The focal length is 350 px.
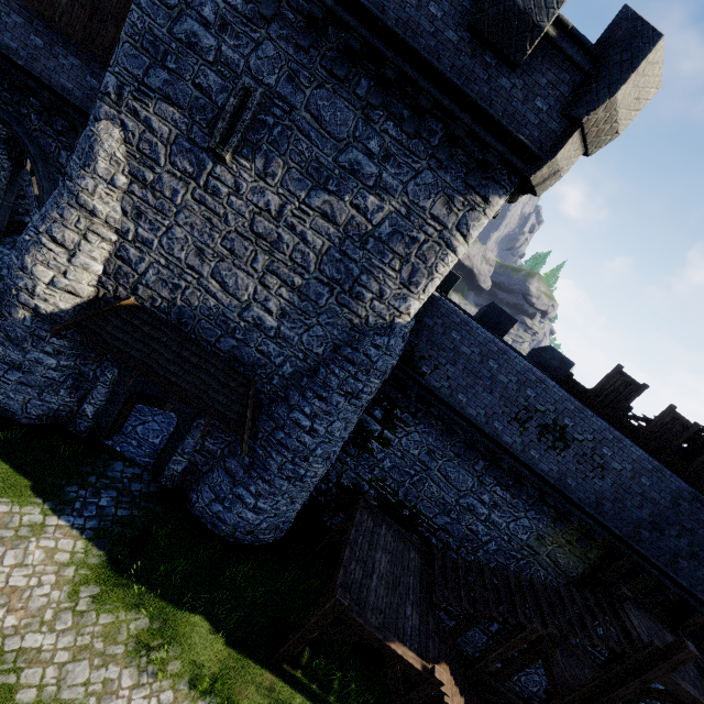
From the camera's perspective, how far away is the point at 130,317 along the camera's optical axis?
400 inches

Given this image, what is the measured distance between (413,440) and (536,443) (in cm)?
407

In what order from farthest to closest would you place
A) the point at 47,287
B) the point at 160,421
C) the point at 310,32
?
the point at 160,421, the point at 47,287, the point at 310,32

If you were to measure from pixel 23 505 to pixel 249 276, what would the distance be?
27.8 ft

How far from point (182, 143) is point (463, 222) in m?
7.47

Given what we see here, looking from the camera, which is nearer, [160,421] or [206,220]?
[206,220]

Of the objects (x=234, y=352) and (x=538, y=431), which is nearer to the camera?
(x=234, y=352)

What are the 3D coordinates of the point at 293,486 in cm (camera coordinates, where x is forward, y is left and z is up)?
(1131, 189, -433)

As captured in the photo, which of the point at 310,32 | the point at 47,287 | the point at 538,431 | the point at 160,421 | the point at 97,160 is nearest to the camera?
the point at 310,32

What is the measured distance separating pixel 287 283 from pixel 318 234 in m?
1.58

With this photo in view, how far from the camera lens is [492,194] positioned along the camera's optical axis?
884 cm

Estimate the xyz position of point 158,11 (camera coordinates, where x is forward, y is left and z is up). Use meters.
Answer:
(8.09, 4.43, 7.82)

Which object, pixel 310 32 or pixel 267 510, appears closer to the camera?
pixel 310 32

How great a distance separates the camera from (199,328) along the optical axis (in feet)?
34.5

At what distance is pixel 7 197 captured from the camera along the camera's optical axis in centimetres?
1662

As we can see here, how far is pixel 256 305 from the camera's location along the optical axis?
33.4ft

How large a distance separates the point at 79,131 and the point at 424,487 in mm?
17403

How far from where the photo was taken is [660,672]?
30.0ft

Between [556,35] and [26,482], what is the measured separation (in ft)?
55.4

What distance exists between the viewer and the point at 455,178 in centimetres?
878

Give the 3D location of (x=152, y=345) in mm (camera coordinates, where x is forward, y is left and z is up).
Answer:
(10211, 5792, 176)

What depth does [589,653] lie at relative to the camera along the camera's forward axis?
13414 millimetres

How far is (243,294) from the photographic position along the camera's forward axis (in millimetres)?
10094
